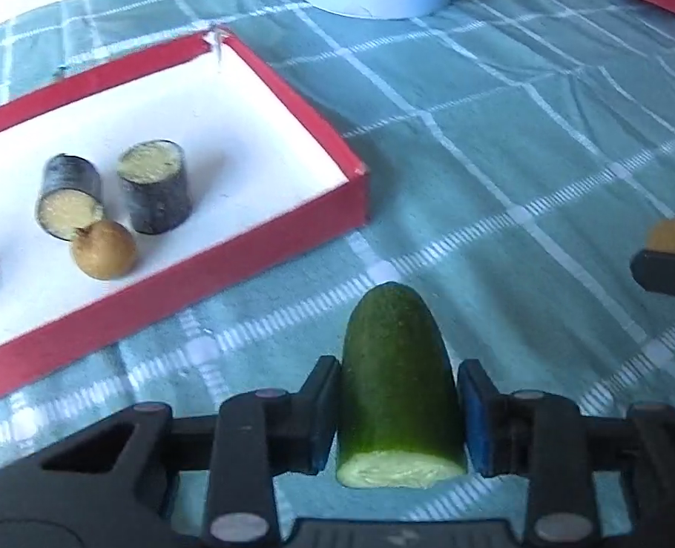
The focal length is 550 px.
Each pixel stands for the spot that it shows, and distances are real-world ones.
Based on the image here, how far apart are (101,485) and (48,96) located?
1.052 feet

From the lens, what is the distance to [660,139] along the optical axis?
1.111 ft

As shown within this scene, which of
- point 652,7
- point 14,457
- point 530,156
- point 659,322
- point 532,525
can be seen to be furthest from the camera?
point 652,7

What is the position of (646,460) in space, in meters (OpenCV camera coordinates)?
(0.048, 0.031, 0.075)

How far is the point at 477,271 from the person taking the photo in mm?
259

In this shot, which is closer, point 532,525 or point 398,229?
point 532,525

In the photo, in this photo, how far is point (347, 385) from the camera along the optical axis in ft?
0.467

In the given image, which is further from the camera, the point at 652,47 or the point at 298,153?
the point at 652,47

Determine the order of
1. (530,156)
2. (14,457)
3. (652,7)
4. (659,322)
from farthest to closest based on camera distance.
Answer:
(652,7) → (530,156) → (659,322) → (14,457)

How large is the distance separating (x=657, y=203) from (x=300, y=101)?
0.221 meters

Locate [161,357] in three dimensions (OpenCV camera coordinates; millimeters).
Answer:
(-75, 36, 226)

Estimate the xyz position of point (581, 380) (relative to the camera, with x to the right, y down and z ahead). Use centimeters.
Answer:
(10.3, 4.7, 21.8)

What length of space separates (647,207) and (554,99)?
0.377 ft

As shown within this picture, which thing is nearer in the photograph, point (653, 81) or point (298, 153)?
point (298, 153)

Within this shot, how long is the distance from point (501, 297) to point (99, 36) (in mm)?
406

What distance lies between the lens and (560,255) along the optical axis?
0.875 ft

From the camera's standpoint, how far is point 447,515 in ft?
0.602

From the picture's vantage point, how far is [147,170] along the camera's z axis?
25.0cm

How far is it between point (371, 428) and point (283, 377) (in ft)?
0.319

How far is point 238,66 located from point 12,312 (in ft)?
0.689

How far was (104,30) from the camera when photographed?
0.437m

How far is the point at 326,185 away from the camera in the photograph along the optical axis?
0.948 ft

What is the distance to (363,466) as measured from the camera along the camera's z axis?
0.127 metres
